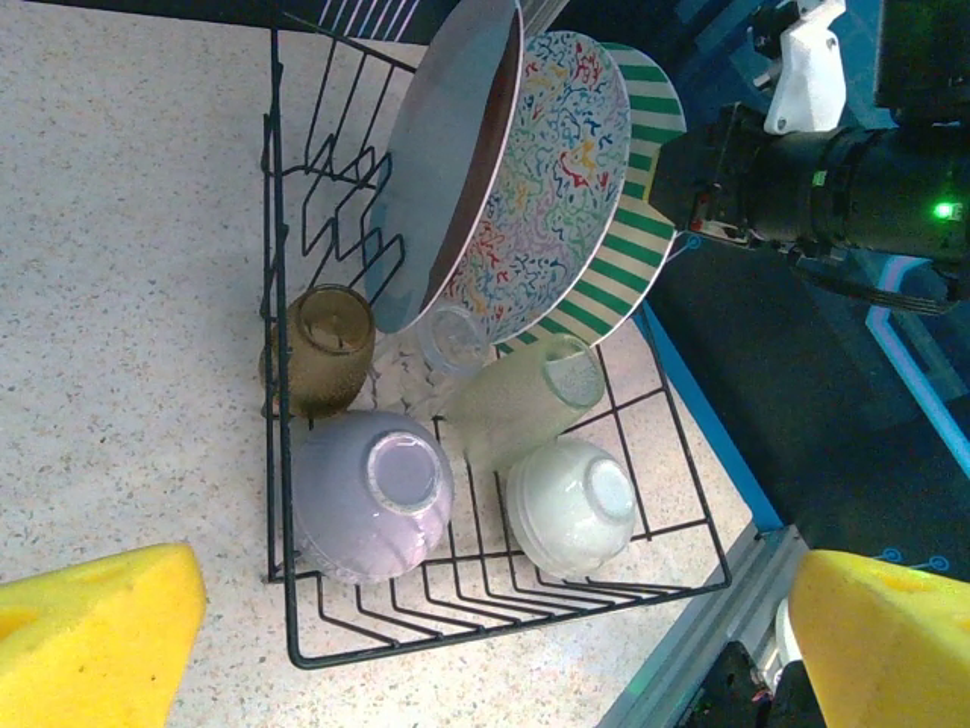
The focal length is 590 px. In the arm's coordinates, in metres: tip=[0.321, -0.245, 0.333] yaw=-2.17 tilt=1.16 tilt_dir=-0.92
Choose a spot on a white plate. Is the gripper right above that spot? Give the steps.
White plate: at (456, 152)
Where the gripper would land: (151, 693)
Gap right in the image ≈ 0.068 m
Gap up in the image ≈ 0.308 m
Image right, in the arm's axes = (cos(yaw), sin(yaw)) = (cos(-2.17), sin(-2.17)) = (-0.564, -0.826)
Image up, in the arm's axes = (-sin(yaw), cos(yaw)) = (0.826, -0.564)
Move = gap right × image right + gap up × image up = 0.068 × (-0.564, -0.826) + 0.308 × (0.826, -0.564) = (0.216, -0.230) m
Goal = tip + move = (0.321, -0.245) + (0.216, -0.230) = (0.537, -0.475) m
Distance to move = √(0.216² + (-0.230)²) = 0.316 m
Lined up (within 0.02 m)? 0.316 ≥ 0.02, so no
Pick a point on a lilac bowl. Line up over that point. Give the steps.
Lilac bowl: at (372, 492)
Where the gripper would land: (151, 693)
Gap right in the image ≈ 0.075 m
Gap up in the image ≈ 0.102 m
Image right, in the arm's axes = (cos(yaw), sin(yaw)) = (cos(-2.17), sin(-2.17)) = (-0.564, -0.826)
Image up, in the arm's axes = (-sin(yaw), cos(yaw)) = (0.826, -0.564)
Move = gap right × image right + gap up × image up = 0.075 × (-0.564, -0.826) + 0.102 × (0.826, -0.564) = (0.042, -0.119) m
Goal = tip + move = (0.321, -0.245) + (0.042, -0.119) = (0.363, -0.364) m
Distance to move = √(0.042² + (-0.119)²) = 0.126 m
Lined up to begin with (within 0.02 m)? 0.126 ≥ 0.02, so no
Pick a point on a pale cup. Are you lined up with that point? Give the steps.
Pale cup: at (523, 401)
Where the gripper would land: (151, 693)
Gap right in the image ≈ 0.173 m
Gap up in the image ≈ 0.186 m
Image right, in the arm's axes = (cos(yaw), sin(yaw)) = (cos(-2.17), sin(-2.17)) = (-0.564, -0.826)
Image up, in the arm's axes = (-sin(yaw), cos(yaw)) = (0.826, -0.564)
Move = gap right × image right + gap up × image up = 0.173 × (-0.564, -0.826) + 0.186 × (0.826, -0.564) = (0.056, -0.248) m
Goal = tip + move = (0.321, -0.245) + (0.056, -0.248) = (0.377, -0.493) m
Distance to move = √(0.056² + (-0.248)²) = 0.254 m
Lined up (within 0.02 m)? 0.254 ≥ 0.02, so no
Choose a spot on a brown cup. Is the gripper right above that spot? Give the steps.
Brown cup: at (331, 342)
Where the gripper would land: (151, 693)
Gap right in the image ≈ 0.031 m
Gap up in the image ≈ 0.182 m
Image right, in the arm's axes = (cos(yaw), sin(yaw)) = (cos(-2.17), sin(-2.17)) = (-0.564, -0.826)
Image up, in the arm's axes = (-sin(yaw), cos(yaw)) = (0.826, -0.564)
Move = gap right × image right + gap up × image up = 0.031 × (-0.564, -0.826) + 0.182 × (0.826, -0.564) = (0.133, -0.128) m
Goal = tip + move = (0.321, -0.245) + (0.133, -0.128) = (0.454, -0.373) m
Distance to move = √(0.133² + (-0.128)²) = 0.185 m
Lined up (within 0.02 m)? 0.185 ≥ 0.02, so no
